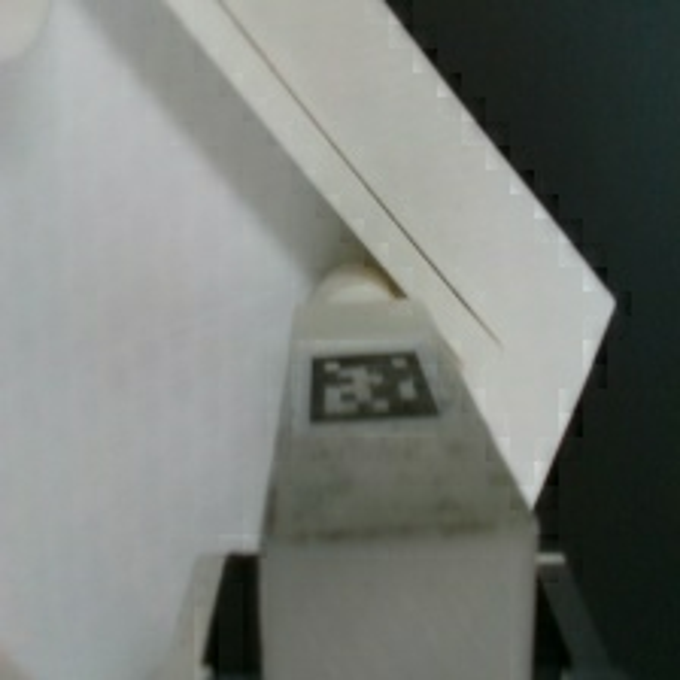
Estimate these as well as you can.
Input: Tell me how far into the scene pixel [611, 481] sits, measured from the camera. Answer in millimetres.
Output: Maybe 149 millimetres.
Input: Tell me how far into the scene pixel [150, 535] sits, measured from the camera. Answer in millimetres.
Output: Maybe 142 millimetres.
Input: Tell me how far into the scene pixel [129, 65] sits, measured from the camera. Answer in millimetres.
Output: Maybe 126 millimetres.
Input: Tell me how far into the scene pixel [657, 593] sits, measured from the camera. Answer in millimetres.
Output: Maybe 153 millimetres.
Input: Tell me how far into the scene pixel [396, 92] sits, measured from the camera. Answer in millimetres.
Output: Maybe 105 millimetres.
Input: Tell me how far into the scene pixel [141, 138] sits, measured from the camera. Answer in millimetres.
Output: Maybe 129 millimetres.
